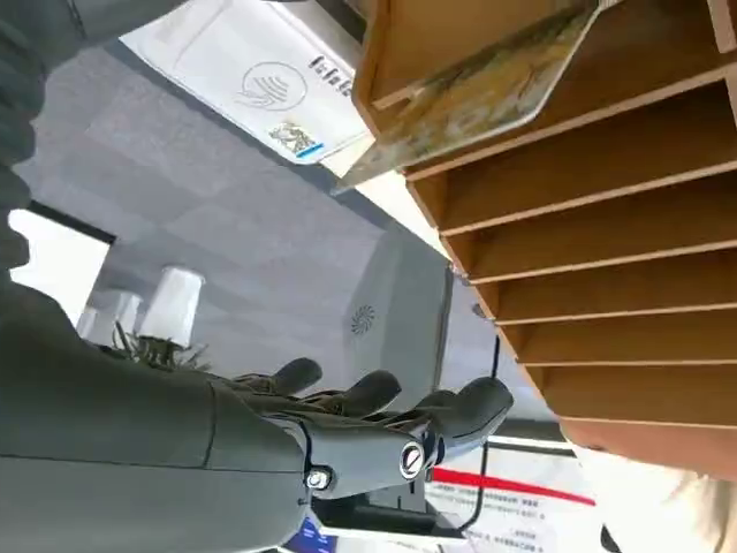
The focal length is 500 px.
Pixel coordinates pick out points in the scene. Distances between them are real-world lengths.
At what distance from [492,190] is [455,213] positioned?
0.051 feet

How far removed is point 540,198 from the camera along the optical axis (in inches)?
6.33

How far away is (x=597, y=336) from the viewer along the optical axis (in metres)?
0.204

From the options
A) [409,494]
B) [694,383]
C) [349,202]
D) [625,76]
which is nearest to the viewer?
[625,76]

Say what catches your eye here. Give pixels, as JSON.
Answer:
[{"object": "card", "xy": [471, 98]}]

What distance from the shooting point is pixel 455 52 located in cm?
15.2

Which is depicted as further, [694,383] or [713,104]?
[694,383]

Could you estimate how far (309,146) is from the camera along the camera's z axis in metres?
0.265

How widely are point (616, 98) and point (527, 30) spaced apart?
3.0 cm

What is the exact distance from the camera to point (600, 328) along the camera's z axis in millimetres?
205

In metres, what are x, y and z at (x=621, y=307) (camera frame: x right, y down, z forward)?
(0.089, 0.011, 0.175)

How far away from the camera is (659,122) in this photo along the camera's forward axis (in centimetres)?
14.8

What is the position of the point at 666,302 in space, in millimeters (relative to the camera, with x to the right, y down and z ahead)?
(99, 9, 167)

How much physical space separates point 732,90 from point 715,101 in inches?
0.94

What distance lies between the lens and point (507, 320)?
0.205 m

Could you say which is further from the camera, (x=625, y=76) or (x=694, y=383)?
(x=694, y=383)

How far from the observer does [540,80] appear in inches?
3.75

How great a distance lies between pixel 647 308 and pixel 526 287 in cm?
4.9
